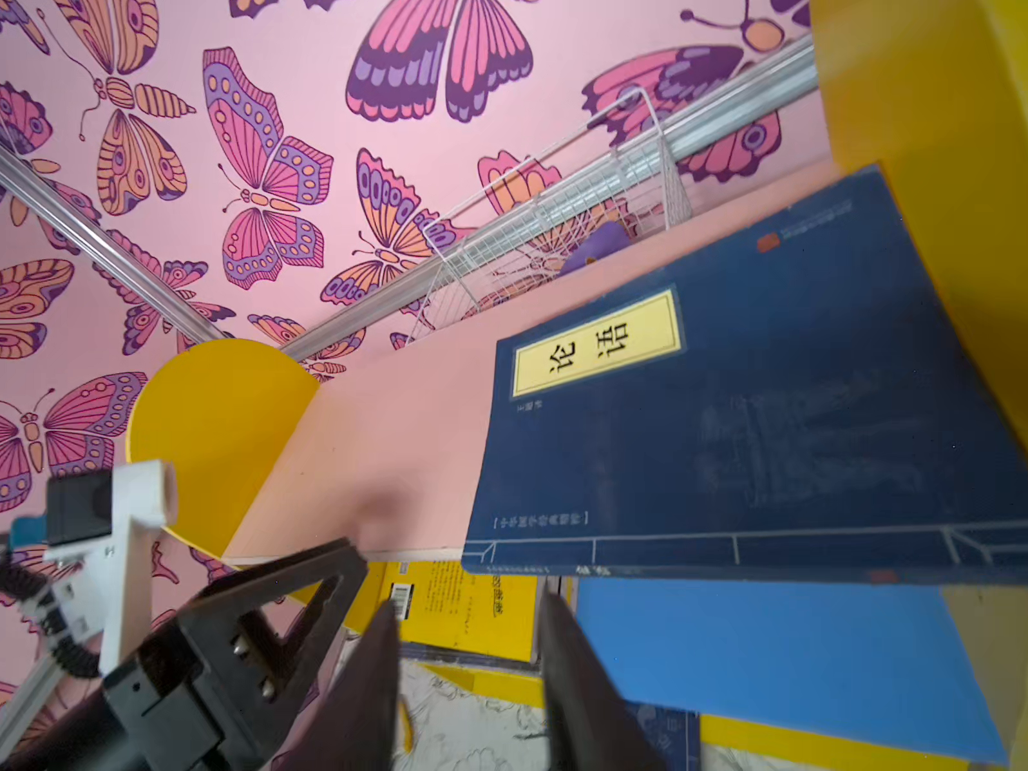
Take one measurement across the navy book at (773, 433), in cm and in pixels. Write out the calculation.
True span ≈ 12.9 cm
Opposite edges: (770, 580), (778, 213)
Span in the image = √((778 - 770)² + (580 - 213)²) = 367 px
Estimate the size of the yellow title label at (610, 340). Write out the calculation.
True span ≈ 8.9 cm
Opposite edges: (514, 372), (678, 318)
Span in the image = √((678 - 514)² + (372 - 318)²) = 173 px
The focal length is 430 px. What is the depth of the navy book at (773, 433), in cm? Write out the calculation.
Distance from the camera = focal length × true span / span in the image = 430 × 12.9 / 367 = 15.1 cm
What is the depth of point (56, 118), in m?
0.578
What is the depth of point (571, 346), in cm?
22.7
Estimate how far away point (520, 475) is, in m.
0.210
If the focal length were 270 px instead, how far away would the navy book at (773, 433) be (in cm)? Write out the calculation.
Distance from the camera = focal length × true span / span in the image = 270 × 12.9 / 367 = 9.5 cm
